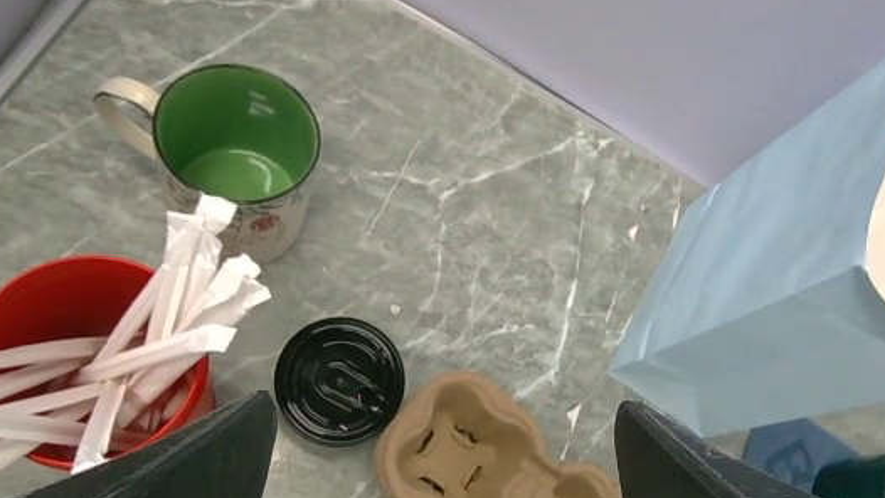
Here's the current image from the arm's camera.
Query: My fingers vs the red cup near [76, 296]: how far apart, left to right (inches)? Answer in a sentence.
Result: Taken left-right from the claw, the red cup near [76, 296] is located 8.4 inches left.
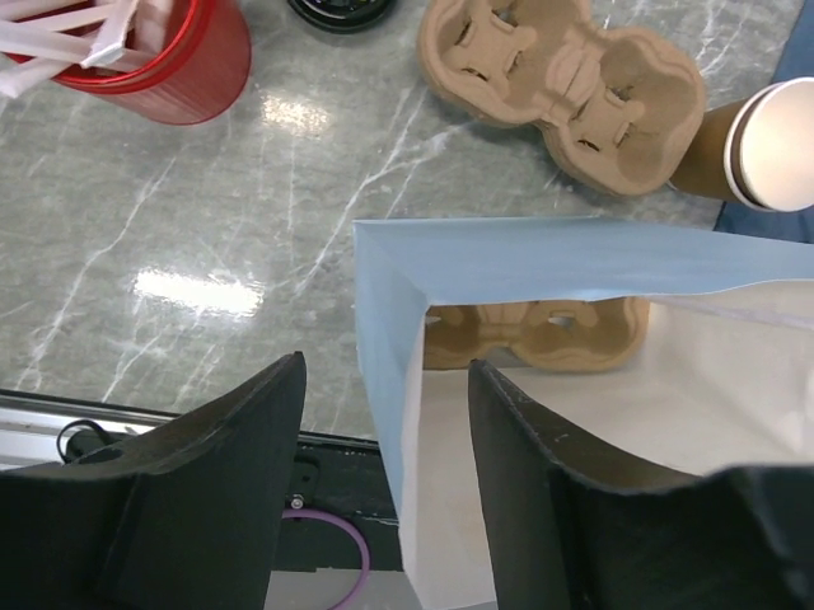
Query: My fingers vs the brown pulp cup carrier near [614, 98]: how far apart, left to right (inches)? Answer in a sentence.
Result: Taken left-right from the claw, the brown pulp cup carrier near [614, 98] is located 6.6 inches right.
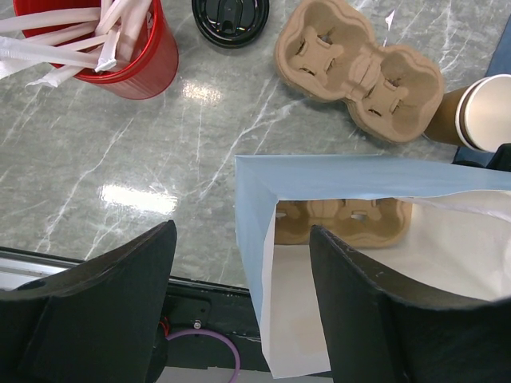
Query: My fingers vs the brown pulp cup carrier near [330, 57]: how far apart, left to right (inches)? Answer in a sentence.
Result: Taken left-right from the claw, the brown pulp cup carrier near [330, 57] is located 3.9 inches right.
